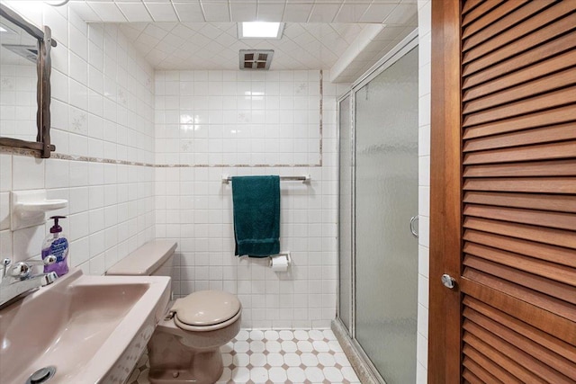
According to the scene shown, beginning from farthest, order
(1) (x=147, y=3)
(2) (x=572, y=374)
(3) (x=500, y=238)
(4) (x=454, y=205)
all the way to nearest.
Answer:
(1) (x=147, y=3)
(4) (x=454, y=205)
(3) (x=500, y=238)
(2) (x=572, y=374)

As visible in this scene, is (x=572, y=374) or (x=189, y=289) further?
(x=189, y=289)

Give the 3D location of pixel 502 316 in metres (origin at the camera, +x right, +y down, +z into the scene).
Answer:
(0.51, 0.30, 0.60)

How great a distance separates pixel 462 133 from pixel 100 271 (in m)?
1.57

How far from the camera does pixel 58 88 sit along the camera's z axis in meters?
0.96

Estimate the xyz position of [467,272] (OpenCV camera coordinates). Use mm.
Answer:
(491, 219, 689)

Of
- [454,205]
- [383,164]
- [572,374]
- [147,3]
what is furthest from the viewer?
[383,164]

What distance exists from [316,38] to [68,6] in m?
1.15

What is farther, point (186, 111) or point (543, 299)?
point (186, 111)

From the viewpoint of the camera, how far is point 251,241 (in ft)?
6.02

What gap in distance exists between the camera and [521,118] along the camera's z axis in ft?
1.85

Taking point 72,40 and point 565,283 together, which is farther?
point 72,40

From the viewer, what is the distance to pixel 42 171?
0.89 m

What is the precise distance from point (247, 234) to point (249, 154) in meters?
0.60

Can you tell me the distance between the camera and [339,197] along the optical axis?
1.91 m

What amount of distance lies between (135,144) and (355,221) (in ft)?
4.83

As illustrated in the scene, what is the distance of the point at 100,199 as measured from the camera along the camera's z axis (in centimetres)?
121

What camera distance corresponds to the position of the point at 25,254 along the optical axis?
82 cm

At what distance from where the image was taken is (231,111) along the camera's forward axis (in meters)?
1.89

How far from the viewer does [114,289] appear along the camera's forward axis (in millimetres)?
899

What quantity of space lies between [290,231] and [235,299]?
640 millimetres

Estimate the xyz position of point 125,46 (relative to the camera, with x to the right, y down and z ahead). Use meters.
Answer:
(-0.93, -0.84, 1.44)

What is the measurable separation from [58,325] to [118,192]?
73cm
